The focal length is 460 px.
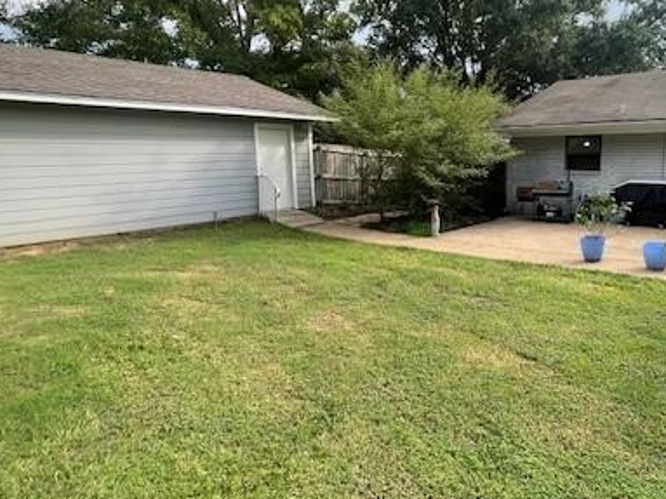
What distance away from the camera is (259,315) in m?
4.60

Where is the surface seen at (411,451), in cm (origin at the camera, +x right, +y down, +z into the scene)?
(43, 103, 243)

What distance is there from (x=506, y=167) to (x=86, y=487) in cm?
1101

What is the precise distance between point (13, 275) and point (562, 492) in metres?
6.45

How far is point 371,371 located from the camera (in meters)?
3.34

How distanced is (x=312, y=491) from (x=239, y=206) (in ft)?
28.9

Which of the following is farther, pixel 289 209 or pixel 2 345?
pixel 289 209

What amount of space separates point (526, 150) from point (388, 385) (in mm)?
9496

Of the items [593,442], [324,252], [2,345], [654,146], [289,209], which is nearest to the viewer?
[593,442]

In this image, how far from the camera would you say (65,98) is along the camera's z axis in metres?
7.96

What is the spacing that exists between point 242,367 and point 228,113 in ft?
23.4

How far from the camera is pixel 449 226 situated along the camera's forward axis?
9.22 meters

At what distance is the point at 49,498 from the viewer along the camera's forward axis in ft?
7.90

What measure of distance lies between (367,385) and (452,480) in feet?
3.42

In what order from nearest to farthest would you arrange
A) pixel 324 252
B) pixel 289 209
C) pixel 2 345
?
1. pixel 2 345
2. pixel 324 252
3. pixel 289 209

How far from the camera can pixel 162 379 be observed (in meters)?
3.46

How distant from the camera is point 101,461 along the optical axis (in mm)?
2631

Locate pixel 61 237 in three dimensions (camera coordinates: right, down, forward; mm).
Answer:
(-4332, -253, 8734)

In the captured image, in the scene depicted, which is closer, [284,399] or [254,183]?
[284,399]

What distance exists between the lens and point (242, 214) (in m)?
10.7

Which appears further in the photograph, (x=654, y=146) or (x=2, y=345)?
(x=654, y=146)

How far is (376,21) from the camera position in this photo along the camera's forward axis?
18147 mm

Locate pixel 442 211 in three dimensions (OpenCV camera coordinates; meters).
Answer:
(2.36, -0.82, 9.46)
